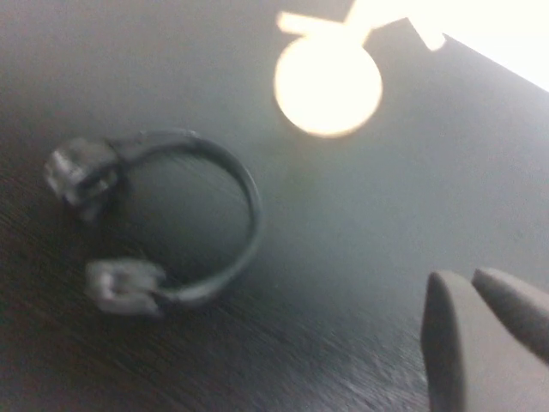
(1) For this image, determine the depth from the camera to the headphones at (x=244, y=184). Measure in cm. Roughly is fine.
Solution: Estimated at 43 cm.
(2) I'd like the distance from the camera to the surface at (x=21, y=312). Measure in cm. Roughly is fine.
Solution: The camera is 37 cm from the surface at (x=21, y=312).
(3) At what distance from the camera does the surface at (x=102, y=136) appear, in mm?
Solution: Close to 426 mm.
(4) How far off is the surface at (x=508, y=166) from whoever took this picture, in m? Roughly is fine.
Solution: Estimated at 0.50 m.
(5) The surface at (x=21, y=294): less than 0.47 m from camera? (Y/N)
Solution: Y
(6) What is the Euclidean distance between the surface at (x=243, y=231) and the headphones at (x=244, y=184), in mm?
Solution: Around 41 mm, point to point.
